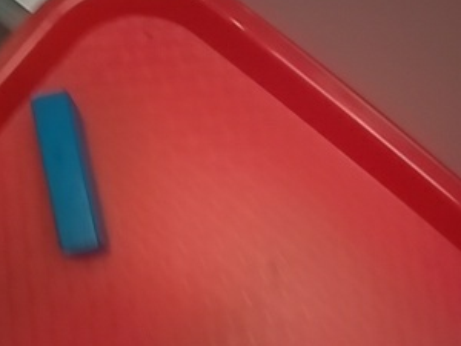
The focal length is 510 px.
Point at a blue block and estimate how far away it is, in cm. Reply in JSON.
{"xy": [56, 114], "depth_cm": 23.2}
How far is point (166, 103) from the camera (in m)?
0.247
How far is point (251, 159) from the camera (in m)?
0.249
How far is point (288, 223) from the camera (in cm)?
24.8
